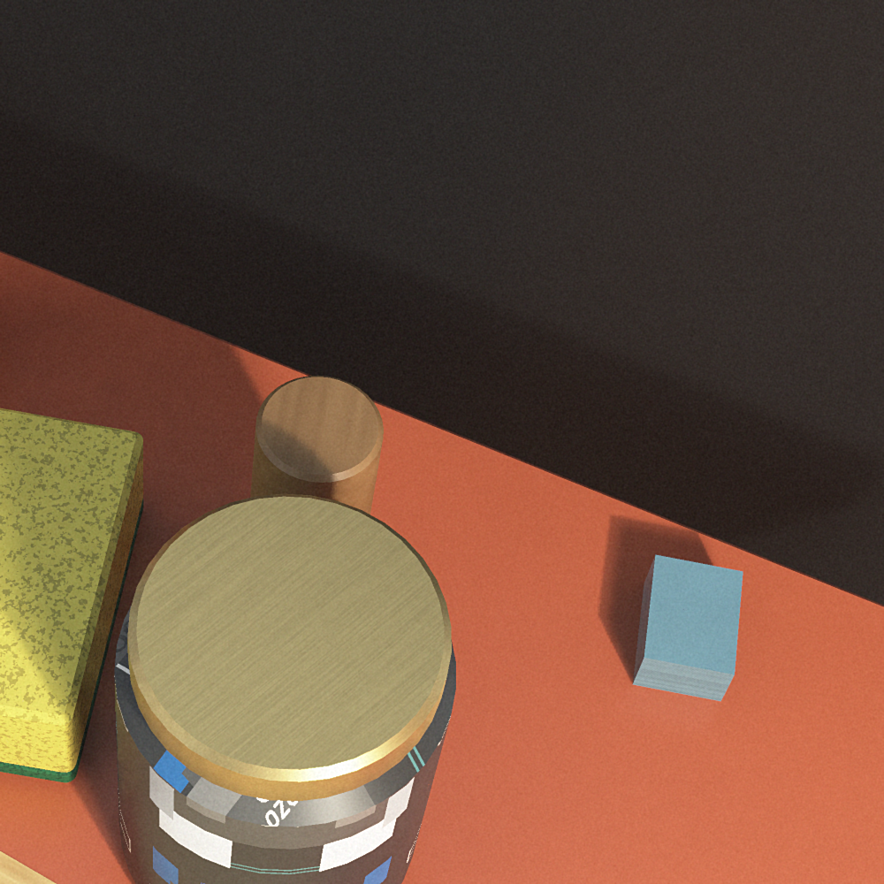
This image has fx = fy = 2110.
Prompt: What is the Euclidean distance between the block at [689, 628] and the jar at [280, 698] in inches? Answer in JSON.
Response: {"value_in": 6.9}

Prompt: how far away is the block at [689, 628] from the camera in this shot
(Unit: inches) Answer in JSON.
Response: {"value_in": 24.4}

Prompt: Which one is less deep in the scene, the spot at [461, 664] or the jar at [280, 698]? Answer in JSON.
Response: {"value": "jar at [280, 698]"}

